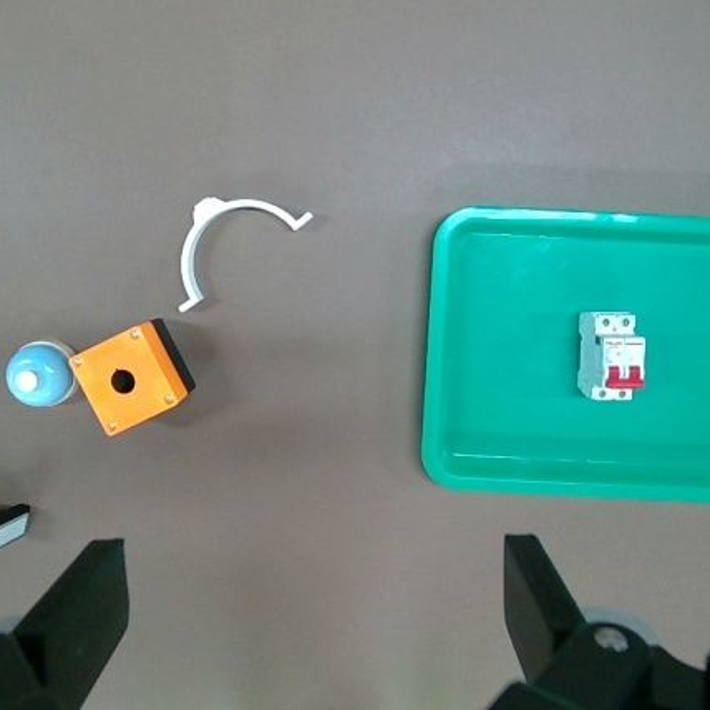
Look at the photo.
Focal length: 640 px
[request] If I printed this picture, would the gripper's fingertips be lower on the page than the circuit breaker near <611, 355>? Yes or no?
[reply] Yes.
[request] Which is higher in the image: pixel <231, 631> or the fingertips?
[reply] The fingertips are higher in the image.
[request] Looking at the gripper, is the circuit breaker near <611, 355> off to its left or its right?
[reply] Relative to the gripper, the circuit breaker near <611, 355> is on the right.
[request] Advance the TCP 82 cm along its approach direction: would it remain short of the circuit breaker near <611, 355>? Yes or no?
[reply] no
